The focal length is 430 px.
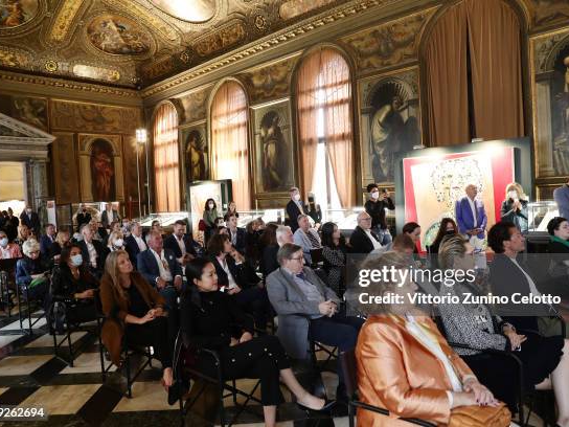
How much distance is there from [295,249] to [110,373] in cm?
236

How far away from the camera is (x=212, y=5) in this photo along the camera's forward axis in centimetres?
1362

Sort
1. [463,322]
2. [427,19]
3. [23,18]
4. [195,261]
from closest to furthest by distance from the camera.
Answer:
[463,322] < [195,261] < [427,19] < [23,18]

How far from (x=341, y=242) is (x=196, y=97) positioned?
12181 mm

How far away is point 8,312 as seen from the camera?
23.1ft

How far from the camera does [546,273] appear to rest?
13.1ft

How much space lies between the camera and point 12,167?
2280 centimetres

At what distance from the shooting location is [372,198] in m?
8.74

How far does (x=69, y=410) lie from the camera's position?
3.57 meters

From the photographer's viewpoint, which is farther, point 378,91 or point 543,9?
point 378,91

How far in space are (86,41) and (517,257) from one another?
1691 centimetres

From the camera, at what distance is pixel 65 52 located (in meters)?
16.2

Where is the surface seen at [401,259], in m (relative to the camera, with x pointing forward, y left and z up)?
(2.44, -0.66, -0.26)

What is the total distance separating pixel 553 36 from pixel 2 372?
1024 centimetres

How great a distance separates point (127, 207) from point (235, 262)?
45.6 ft

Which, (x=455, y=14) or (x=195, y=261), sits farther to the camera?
(x=455, y=14)

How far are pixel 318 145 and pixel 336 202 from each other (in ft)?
5.65

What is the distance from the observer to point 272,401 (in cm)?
289

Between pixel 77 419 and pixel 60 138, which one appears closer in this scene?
pixel 77 419

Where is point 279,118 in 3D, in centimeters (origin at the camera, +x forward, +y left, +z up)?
(1322, 14, 290)

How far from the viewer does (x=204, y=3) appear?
13634mm

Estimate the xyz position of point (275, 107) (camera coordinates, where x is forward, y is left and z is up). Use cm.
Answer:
(1331, 27, 327)

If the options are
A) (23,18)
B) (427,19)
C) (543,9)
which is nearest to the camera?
(543,9)
